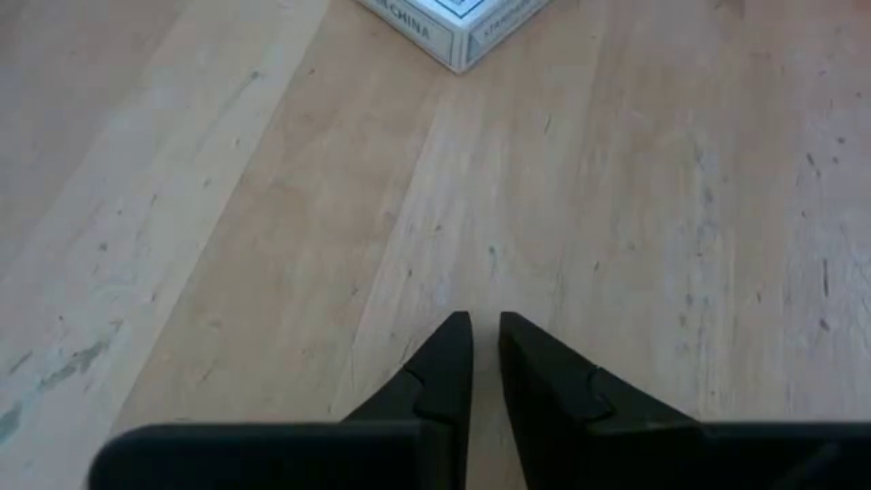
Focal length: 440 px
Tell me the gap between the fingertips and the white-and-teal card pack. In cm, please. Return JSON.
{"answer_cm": 8.6}
